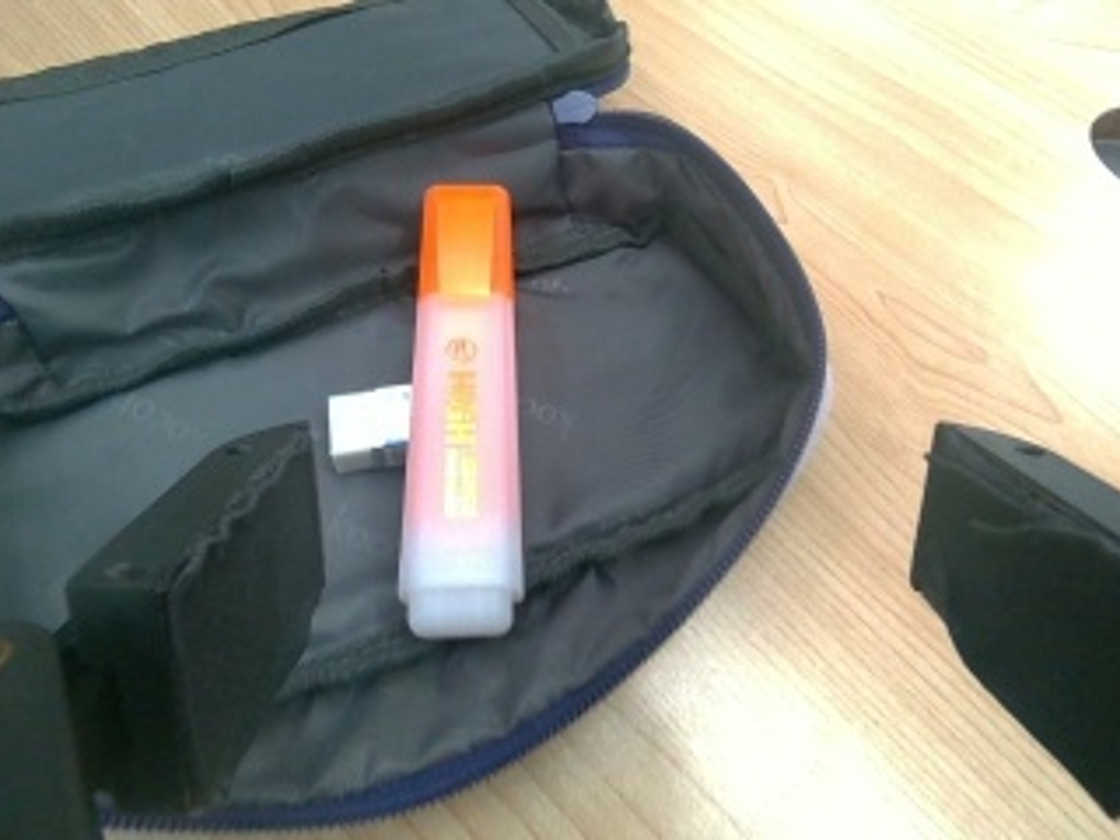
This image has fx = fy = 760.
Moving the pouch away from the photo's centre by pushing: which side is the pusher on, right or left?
right
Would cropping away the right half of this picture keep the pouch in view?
yes
